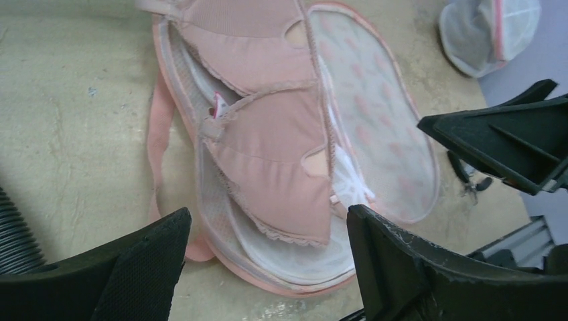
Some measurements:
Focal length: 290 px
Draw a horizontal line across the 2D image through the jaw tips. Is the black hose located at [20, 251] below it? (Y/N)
Y.
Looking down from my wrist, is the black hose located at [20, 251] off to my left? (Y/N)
Y.
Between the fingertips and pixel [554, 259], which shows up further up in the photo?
The fingertips.
